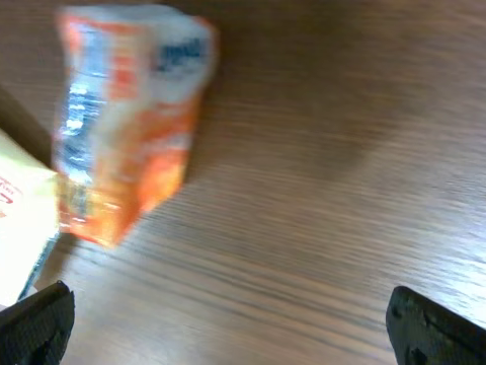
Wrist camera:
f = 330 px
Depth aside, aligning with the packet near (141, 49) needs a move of two centimetres left and seven centimetres up.
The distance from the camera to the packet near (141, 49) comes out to nine centimetres.
